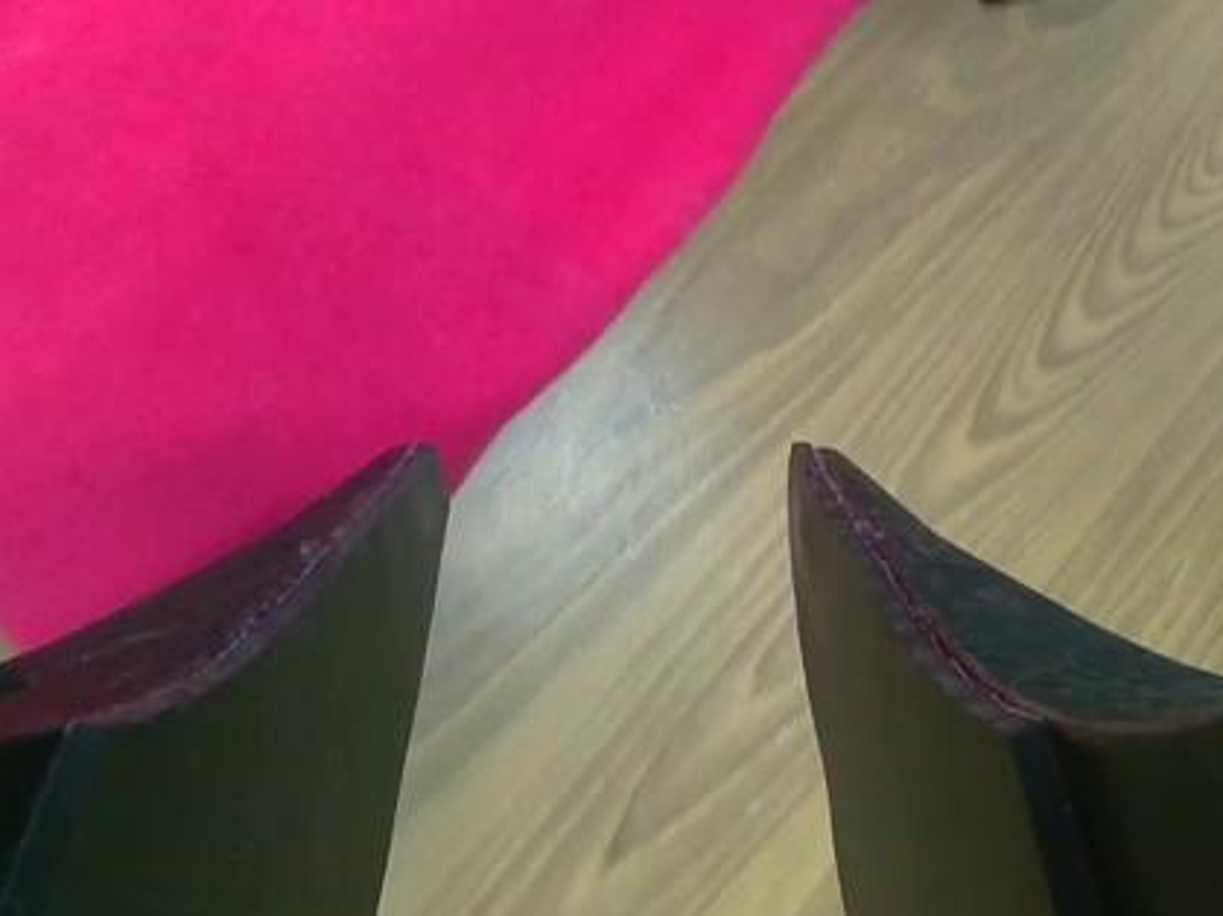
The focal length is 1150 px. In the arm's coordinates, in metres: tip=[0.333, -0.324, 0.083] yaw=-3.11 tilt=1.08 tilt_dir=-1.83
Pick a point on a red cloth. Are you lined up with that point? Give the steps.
Red cloth: pixel (252, 27)
Going straight down, the gripper lands at: (487, 469)
Error right in the image ≈ -0.040 m
Error up in the image ≈ 0.070 m
Image right, in the arm's axes = (cos(yaw), sin(yaw)) = (cos(-3.11), sin(-3.11)) = (-1.000, -0.032)
Image up, in the arm's axes = (-sin(yaw), cos(yaw)) = (0.032, -1.000)
Move = error right × image right + error up × image up = -0.040 × (-1.000, -0.032) + 0.070 × (0.032, -1.000) = (0.042, -0.069) m
New position = tip + move = (0.333, -0.324) + (0.042, -0.069) = (0.375, -0.393) m
Length of the move = √(0.042² + (-0.069)²) = 0.081 m
Lined up (within 0.02 m)? 0.081 ≥ 0.02, so no
